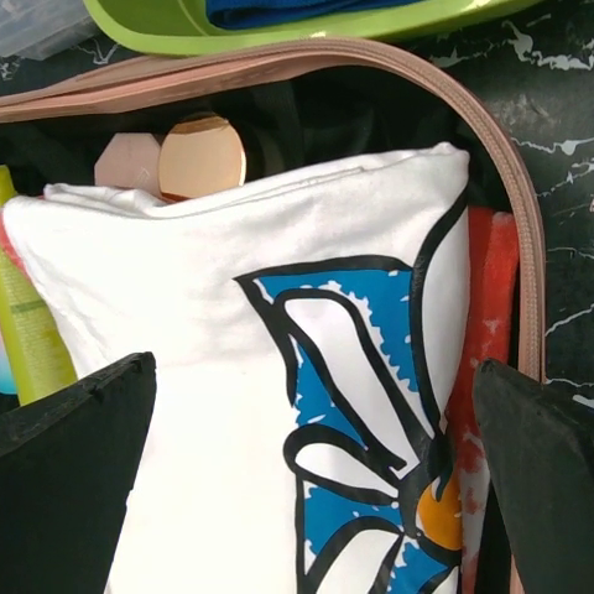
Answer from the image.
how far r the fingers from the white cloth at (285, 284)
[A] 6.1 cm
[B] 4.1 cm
A
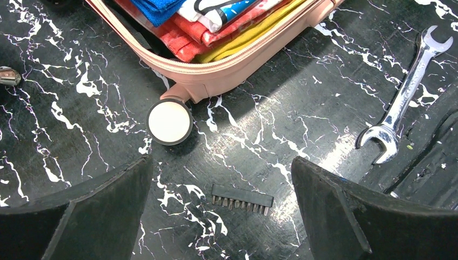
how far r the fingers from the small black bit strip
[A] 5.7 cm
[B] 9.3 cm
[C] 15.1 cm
C
